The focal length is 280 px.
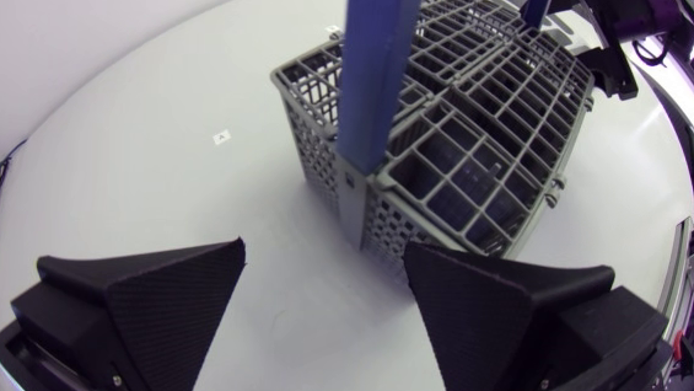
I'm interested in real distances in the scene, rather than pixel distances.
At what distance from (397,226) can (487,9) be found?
0.203m

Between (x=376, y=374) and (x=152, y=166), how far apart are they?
0.298m

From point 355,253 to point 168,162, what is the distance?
217 millimetres

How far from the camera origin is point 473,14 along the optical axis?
169mm

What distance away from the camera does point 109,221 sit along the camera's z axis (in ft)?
0.731

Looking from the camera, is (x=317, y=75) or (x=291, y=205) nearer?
(x=317, y=75)

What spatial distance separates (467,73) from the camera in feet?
0.452

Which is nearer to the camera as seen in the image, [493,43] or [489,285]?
[489,285]

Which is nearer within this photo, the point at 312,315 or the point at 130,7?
the point at 312,315

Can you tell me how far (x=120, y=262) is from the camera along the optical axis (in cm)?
4.8

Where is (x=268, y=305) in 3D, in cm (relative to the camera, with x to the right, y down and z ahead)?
(-5.9, 8.6, 19.7)

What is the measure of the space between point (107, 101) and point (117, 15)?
19.2 centimetres

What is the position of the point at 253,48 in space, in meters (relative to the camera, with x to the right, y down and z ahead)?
(-0.132, -0.208, 0.341)

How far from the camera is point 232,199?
23.6 cm

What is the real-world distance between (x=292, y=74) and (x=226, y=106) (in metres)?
0.185

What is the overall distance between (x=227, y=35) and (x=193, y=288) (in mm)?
436

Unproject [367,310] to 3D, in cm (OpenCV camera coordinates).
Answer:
(1.6, 8.6, 19.6)

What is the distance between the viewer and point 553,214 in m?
0.226

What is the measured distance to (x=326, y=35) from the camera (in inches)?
13.76

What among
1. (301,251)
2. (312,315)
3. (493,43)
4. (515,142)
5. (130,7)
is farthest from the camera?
(130,7)

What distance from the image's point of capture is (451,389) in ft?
0.222

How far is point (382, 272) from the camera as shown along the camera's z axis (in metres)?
0.209

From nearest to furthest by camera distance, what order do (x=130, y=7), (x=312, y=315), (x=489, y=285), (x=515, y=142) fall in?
(x=489, y=285)
(x=515, y=142)
(x=312, y=315)
(x=130, y=7)
